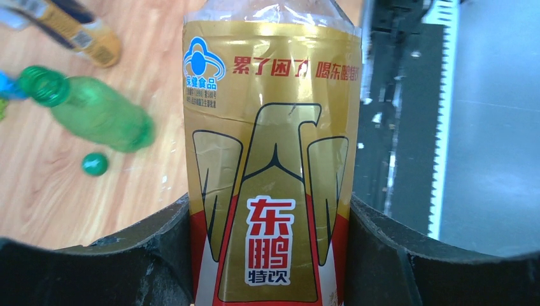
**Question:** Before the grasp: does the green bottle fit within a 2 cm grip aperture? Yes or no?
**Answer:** No

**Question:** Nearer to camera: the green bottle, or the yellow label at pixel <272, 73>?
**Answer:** The yellow label

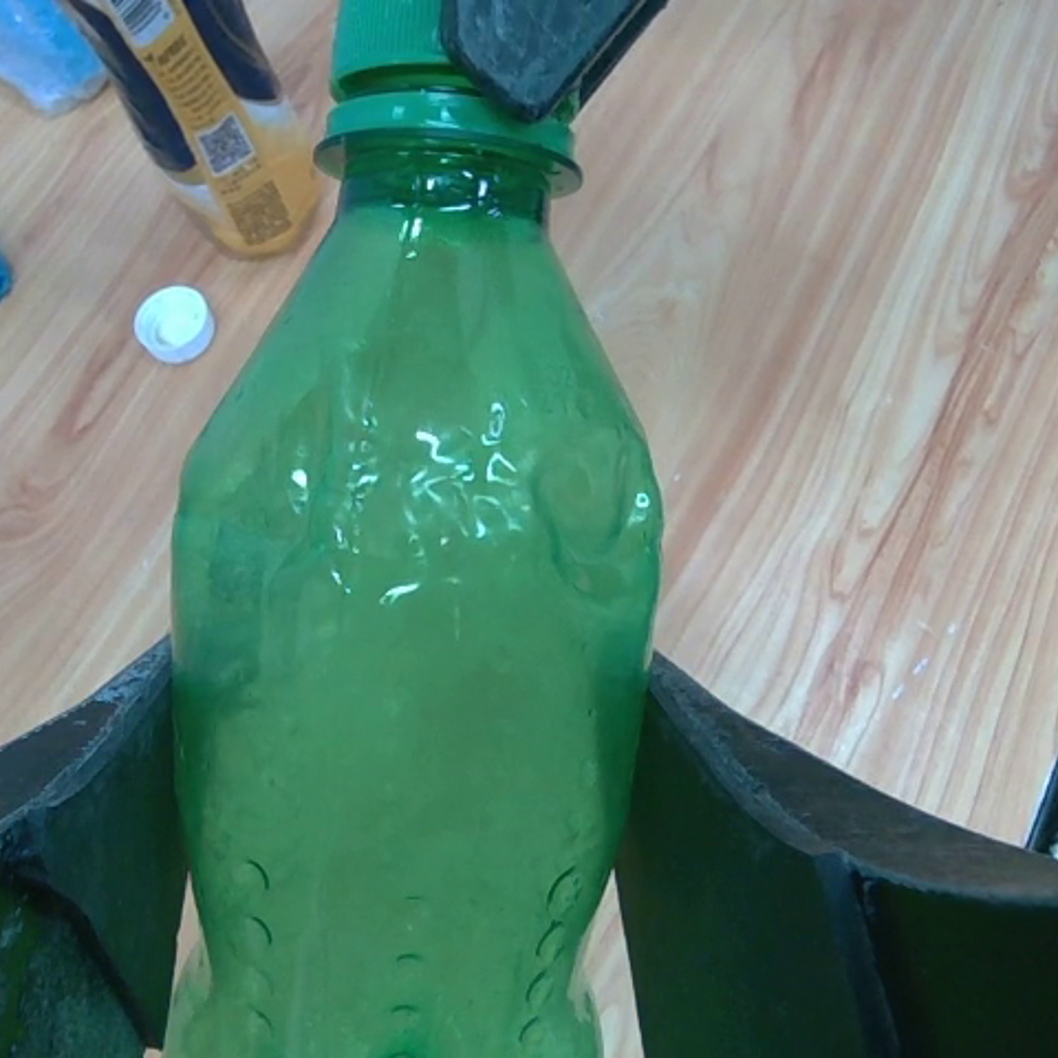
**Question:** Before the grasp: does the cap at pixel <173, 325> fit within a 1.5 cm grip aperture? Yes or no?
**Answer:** No

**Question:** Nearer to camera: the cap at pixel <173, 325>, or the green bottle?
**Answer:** The green bottle

